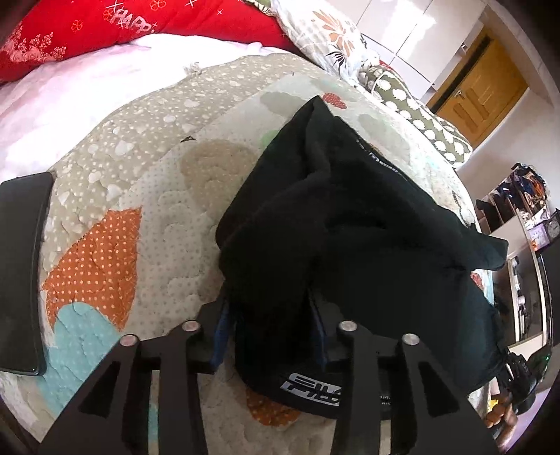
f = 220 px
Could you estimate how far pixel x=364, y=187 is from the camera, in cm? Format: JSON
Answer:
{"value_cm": 16.8}
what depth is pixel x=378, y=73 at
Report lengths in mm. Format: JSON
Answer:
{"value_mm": 422}
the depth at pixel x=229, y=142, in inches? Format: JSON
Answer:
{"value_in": 7.3}
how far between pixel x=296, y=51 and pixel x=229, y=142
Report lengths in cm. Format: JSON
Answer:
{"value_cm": 50.7}
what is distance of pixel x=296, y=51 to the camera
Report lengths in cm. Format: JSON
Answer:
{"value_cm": 45.0}
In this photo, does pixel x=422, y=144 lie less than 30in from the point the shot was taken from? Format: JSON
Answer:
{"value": true}
